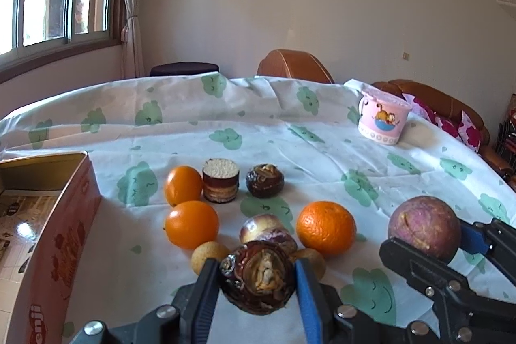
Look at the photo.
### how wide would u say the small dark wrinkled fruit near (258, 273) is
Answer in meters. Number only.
0.034

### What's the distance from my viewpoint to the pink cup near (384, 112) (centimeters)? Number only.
37.3

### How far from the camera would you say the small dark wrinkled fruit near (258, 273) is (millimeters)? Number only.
104

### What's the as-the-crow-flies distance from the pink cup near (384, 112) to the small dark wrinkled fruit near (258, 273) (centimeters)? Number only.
39.7

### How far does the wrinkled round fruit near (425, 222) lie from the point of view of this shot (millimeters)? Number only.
107

